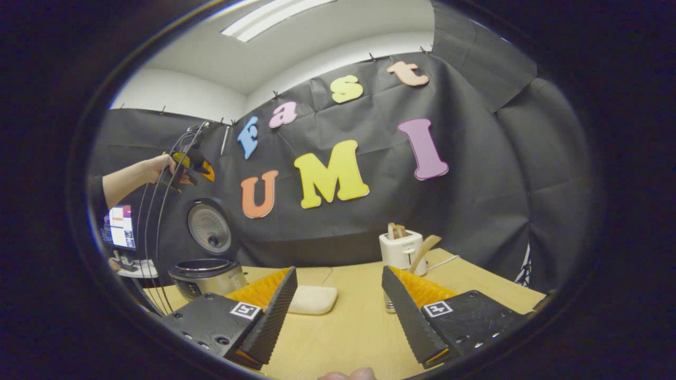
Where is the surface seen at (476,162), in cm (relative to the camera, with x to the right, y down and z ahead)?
(61.5, -21.1, 54.6)

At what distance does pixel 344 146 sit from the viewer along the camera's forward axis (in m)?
0.806

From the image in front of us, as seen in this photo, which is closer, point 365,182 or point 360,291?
point 360,291

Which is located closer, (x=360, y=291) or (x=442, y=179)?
(x=360, y=291)

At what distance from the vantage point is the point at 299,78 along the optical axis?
1545mm

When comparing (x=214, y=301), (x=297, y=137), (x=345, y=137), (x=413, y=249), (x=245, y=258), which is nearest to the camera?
(x=214, y=301)

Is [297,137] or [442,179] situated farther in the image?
[297,137]

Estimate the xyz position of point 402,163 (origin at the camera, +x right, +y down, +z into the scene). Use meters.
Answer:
(0.288, -0.203, 0.684)

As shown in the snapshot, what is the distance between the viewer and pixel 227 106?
161.9 cm

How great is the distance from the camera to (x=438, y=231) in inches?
26.24

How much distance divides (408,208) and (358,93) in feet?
2.526

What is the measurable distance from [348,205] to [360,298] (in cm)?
47.1

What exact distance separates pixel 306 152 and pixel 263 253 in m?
0.731

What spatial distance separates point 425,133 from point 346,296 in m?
0.789

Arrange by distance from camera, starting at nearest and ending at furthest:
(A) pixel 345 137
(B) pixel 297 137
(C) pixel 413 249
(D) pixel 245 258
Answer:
1. (C) pixel 413 249
2. (A) pixel 345 137
3. (B) pixel 297 137
4. (D) pixel 245 258

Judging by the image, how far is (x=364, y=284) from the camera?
0.543 metres

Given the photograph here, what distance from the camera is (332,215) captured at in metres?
0.817

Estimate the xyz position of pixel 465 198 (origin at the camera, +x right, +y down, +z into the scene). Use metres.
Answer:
(0.558, -0.037, 0.593)

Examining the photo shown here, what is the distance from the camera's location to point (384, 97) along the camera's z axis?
0.733m

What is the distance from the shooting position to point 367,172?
752 millimetres

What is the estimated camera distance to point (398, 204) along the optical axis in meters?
0.705

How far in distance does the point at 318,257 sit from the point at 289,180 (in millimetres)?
493

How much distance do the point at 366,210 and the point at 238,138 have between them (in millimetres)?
1176
